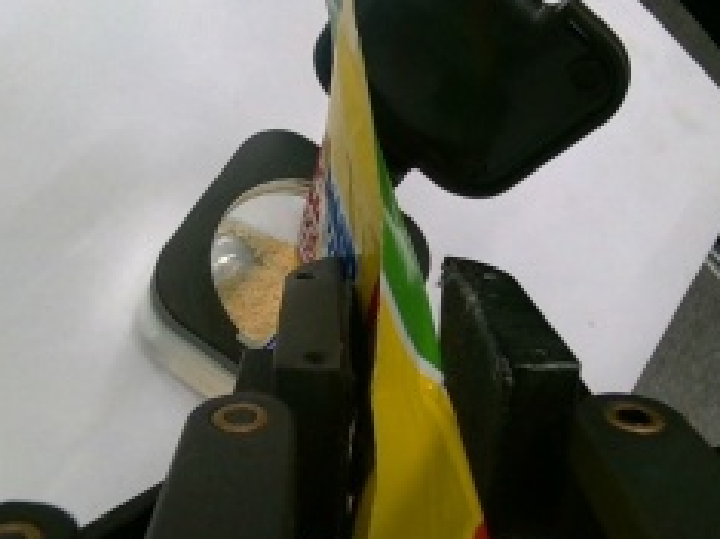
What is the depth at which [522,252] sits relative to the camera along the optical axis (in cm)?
34.0

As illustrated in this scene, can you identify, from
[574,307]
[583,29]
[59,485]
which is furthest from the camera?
[574,307]

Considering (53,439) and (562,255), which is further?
(562,255)

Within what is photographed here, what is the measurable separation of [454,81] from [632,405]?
0.129m

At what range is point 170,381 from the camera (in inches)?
10.16

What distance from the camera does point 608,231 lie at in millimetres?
365

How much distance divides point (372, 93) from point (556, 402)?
146mm

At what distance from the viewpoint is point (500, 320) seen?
0.090 metres

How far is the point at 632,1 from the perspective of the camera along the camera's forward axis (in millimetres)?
414

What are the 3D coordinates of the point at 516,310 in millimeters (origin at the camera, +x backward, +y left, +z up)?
(-93, -21, -6)

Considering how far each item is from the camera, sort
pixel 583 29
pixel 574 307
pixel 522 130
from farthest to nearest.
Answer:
pixel 574 307 > pixel 522 130 > pixel 583 29

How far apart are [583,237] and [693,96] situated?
0.134 meters

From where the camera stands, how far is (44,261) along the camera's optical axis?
250mm

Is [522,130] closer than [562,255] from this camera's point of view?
Yes

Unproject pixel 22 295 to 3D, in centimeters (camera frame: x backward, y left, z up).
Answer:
(-24.4, 12.7, -1.0)

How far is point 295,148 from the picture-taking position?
21.2 centimetres

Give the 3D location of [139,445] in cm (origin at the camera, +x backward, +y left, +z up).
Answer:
(-24.7, 8.5, -6.7)

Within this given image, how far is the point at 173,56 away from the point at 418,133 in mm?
140

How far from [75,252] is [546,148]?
0.178m

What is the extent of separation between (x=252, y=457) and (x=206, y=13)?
0.278 metres

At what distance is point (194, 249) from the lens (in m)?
0.192

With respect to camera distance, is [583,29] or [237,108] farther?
[237,108]

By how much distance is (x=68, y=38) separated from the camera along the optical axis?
0.275m
